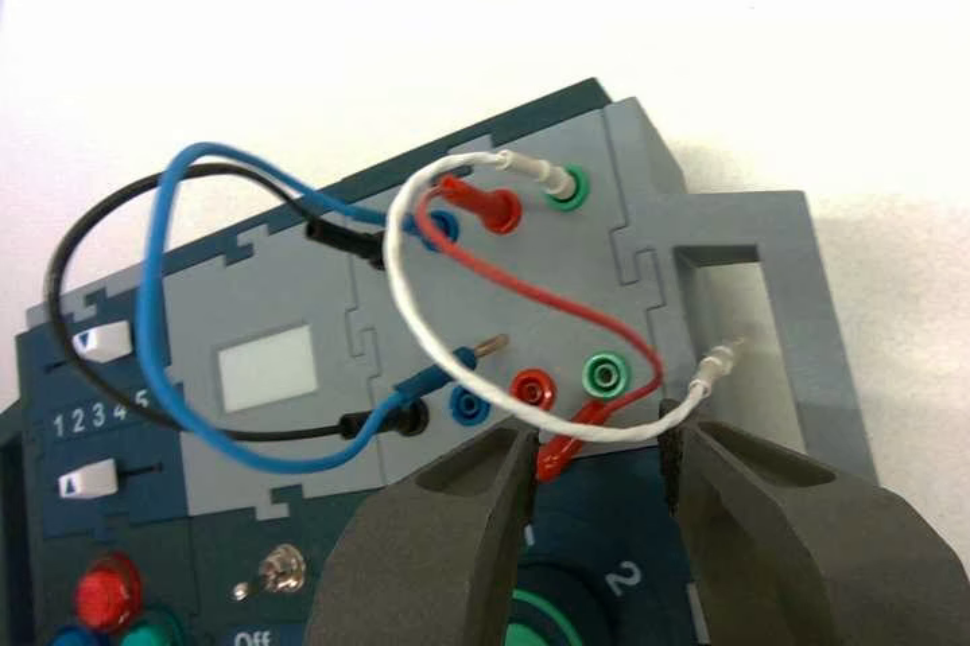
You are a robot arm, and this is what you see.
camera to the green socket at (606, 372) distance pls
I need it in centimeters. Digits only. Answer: 16.1
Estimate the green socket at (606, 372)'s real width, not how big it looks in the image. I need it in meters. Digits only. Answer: 0.013
